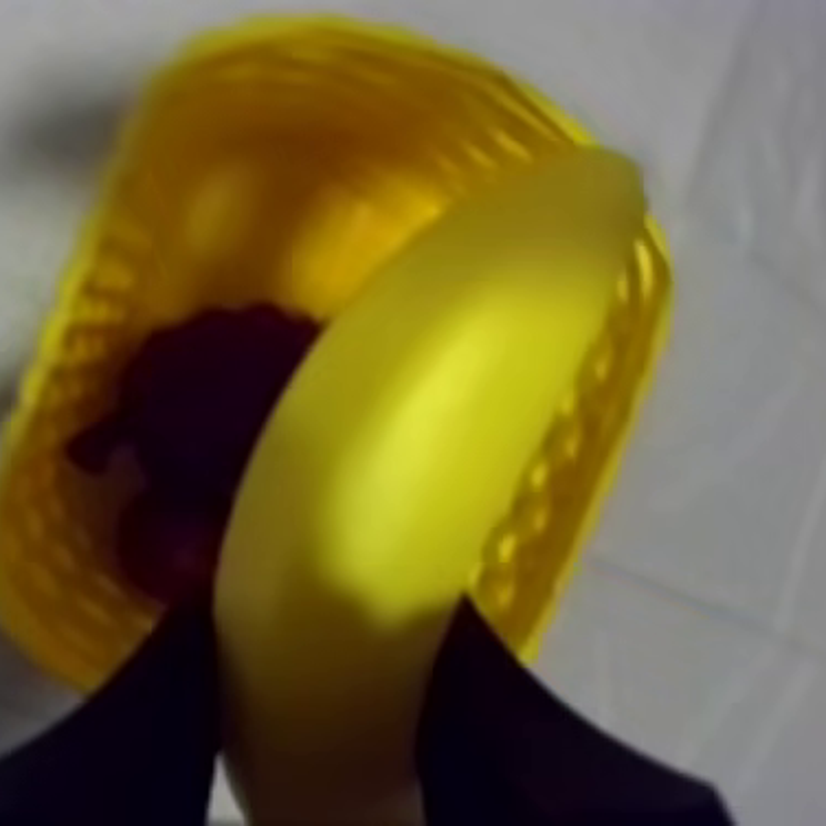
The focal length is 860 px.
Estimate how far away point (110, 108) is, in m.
0.295
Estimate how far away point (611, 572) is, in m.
0.385
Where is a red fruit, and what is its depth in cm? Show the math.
Pixel: (170, 545)
Edge pixels: (156, 596), (178, 499)
Span in the image = sqrt((178 - 156)^2 + (596 - 499)^2) = 99 px
Actual span ≈ 3.5 cm
Distance from the camera = focal length * actual span / span in the image = 860 * 3.5 / 99 = 30.4 cm
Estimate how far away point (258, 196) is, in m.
0.309
